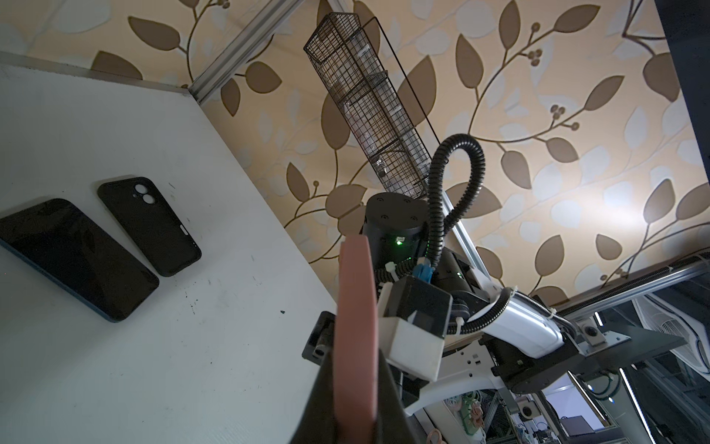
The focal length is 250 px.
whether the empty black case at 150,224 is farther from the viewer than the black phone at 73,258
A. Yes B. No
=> A. Yes
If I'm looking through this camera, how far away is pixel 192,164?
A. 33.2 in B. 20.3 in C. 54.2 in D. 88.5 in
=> B. 20.3 in
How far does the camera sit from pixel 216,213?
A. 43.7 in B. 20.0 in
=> B. 20.0 in
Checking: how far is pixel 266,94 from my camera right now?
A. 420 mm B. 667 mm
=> B. 667 mm
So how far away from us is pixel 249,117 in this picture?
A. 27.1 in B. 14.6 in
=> A. 27.1 in
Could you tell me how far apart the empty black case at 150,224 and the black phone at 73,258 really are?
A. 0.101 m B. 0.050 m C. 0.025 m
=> A. 0.101 m
